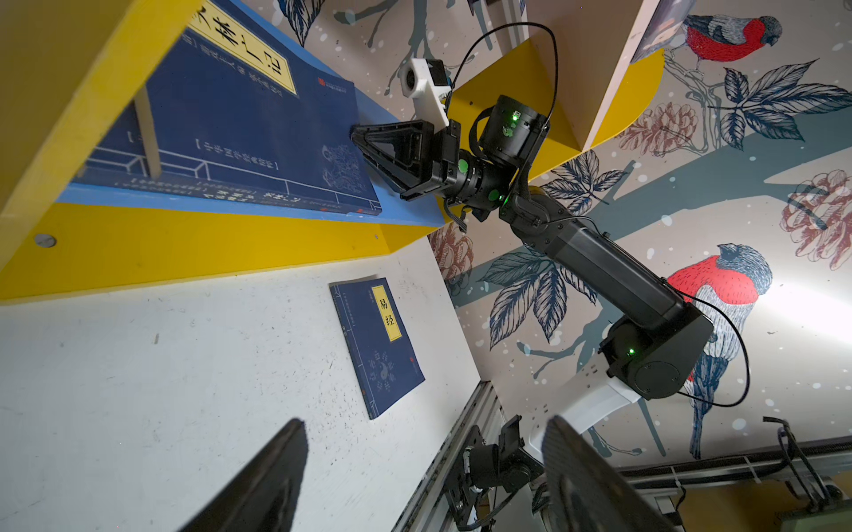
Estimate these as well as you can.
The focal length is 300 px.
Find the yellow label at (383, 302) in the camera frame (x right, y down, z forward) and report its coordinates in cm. (-7.2, 7.0, 52.3)
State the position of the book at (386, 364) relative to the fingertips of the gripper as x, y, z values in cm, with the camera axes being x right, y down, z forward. (-5.9, 10.4, 37.7)
